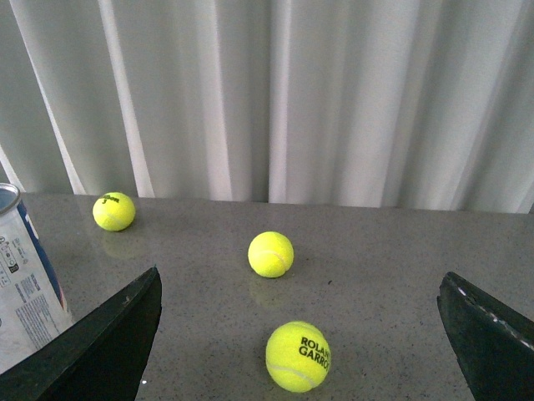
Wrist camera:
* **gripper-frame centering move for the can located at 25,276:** Left: 0.197 m, down: 0.108 m.
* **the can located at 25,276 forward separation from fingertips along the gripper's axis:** 0.118 m.
